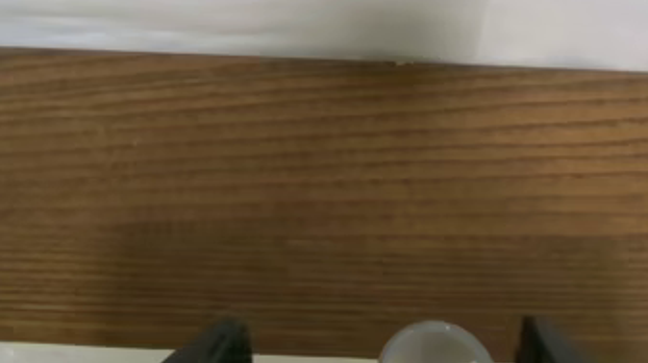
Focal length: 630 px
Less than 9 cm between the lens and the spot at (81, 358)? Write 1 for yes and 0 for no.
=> 0
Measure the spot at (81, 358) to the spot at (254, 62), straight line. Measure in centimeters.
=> roughly 17.3 cm
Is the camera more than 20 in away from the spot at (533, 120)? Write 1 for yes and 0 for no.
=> 0
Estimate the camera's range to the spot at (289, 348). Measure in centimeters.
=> roughly 22.1 cm
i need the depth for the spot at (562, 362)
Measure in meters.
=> roughly 0.079 m
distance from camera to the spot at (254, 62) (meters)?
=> roughly 0.280 m
